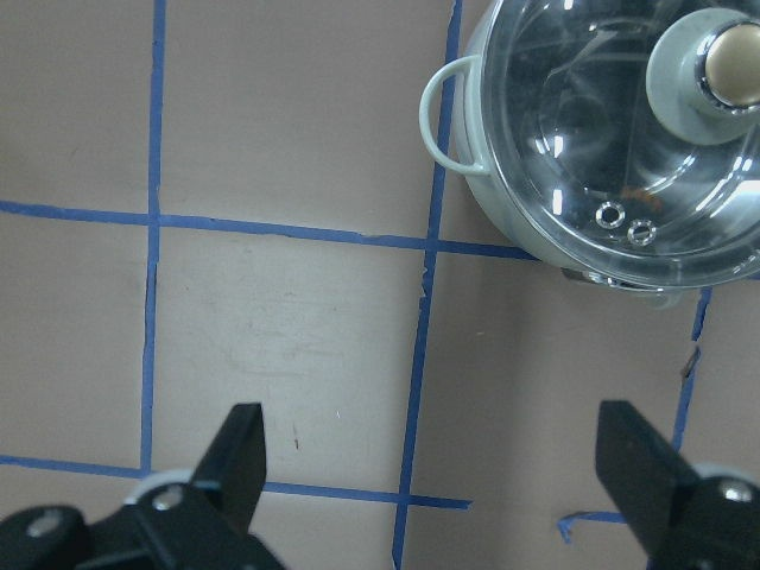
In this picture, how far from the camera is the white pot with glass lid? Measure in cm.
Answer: Roughly 40.8 cm.
